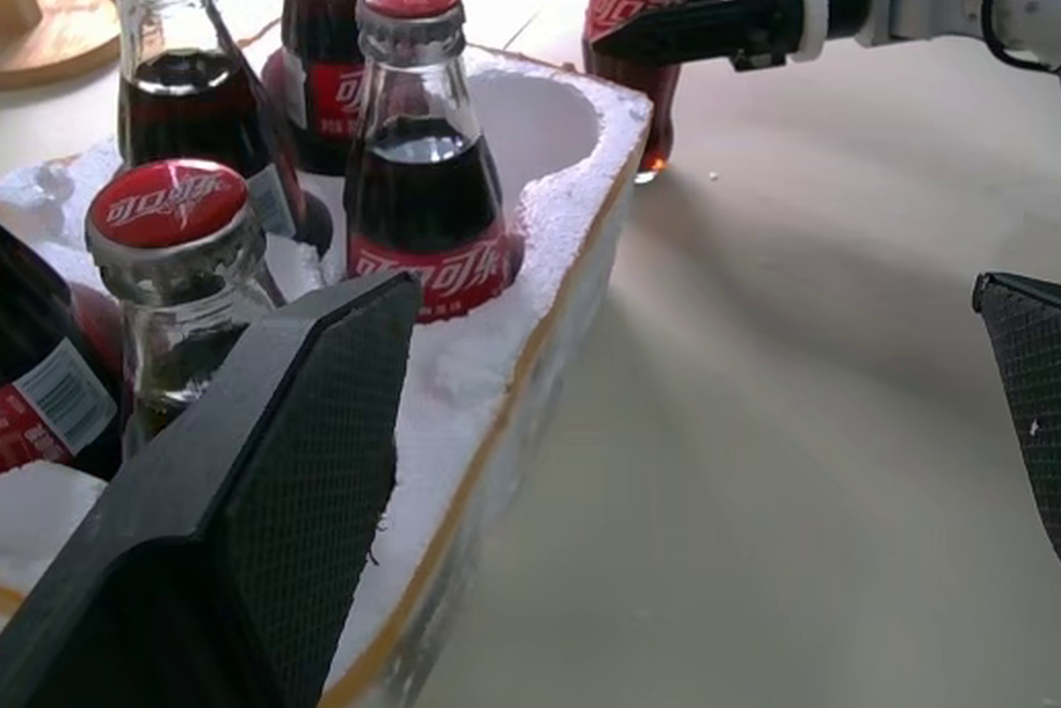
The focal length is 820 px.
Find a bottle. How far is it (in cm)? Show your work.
Location: (195, 101)
Endpoints: (117, 135), (253, 74)
Apparent size = sqrt((253 - 117)^2 + (135 - 74)^2) = 149 px
True size: about 4.5 cm
Depth = focal length * true size / apparent size = 820 * 4.5 / 149 = 24.8 cm
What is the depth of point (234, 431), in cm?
6.3
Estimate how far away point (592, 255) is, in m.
0.30
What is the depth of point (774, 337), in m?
0.38
